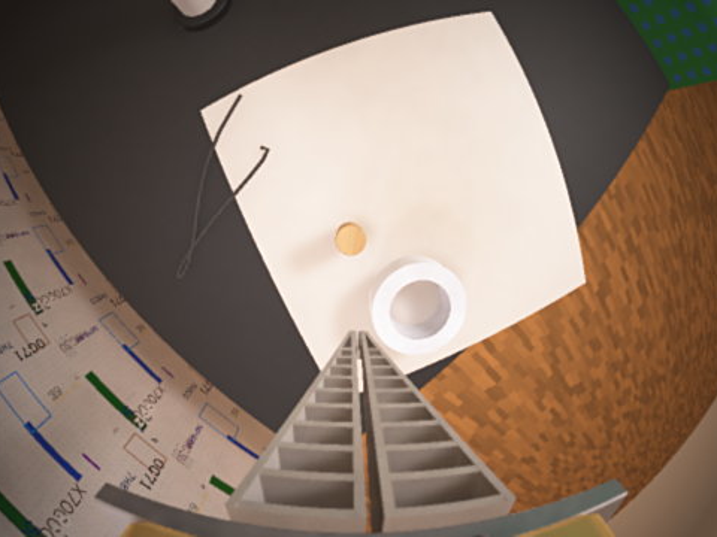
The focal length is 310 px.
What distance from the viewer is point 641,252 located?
123.7 centimetres

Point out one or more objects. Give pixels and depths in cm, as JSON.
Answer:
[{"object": "cylinder", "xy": [350, 239], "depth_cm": 32.9}]

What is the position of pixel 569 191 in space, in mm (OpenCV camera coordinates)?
(320, -116, 391)

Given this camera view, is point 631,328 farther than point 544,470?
No

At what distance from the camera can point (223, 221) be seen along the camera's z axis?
374mm

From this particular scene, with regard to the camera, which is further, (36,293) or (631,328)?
(631,328)

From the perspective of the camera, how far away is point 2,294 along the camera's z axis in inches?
11.98

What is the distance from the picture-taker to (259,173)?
36.4 cm

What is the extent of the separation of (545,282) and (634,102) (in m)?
0.401

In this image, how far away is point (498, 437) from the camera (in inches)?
55.28

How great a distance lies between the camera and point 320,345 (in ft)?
1.366

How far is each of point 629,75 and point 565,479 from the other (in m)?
2.499

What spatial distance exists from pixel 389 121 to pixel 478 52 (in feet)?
0.574

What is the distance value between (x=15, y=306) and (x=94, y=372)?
8.20 inches

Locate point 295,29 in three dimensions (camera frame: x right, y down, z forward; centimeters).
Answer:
(-8.2, -31.6, 32.4)

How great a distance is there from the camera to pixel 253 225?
0.377 metres

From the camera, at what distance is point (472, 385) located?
1.310 meters

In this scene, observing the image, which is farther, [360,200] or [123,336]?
[123,336]
